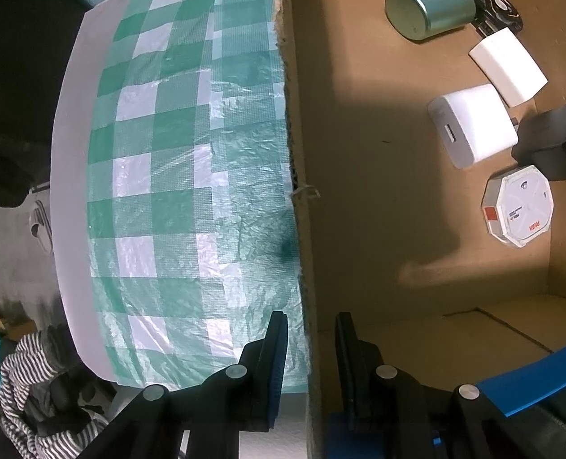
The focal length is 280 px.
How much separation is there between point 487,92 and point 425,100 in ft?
0.152

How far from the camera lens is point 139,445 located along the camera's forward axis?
0.046 m

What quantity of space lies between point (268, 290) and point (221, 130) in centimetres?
10.9

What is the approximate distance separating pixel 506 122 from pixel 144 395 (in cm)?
23.5

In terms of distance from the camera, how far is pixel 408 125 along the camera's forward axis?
161 mm

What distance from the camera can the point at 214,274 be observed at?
0.573 ft

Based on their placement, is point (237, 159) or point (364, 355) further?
point (237, 159)

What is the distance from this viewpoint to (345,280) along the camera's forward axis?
6.61 inches

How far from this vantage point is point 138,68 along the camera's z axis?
0.172 meters

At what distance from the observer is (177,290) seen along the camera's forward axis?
177 mm

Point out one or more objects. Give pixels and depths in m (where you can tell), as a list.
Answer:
- white hexagonal box (521, 208): 0.137 m
- white block (510, 67): 0.125 m
- white charger (474, 130): 0.131 m
- black charger (557, 143)
- cardboard box (299, 260)
- green tin (429, 9)

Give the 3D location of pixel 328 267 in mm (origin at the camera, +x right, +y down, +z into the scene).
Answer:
(28, 24, 168)

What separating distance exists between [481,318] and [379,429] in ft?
0.452

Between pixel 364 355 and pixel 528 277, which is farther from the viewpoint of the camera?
pixel 528 277

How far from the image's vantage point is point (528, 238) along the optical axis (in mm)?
138

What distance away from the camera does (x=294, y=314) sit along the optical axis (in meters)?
0.172

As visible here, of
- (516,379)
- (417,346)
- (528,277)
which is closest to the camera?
(516,379)

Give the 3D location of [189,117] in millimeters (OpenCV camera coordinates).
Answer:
(-65, -77, 171)
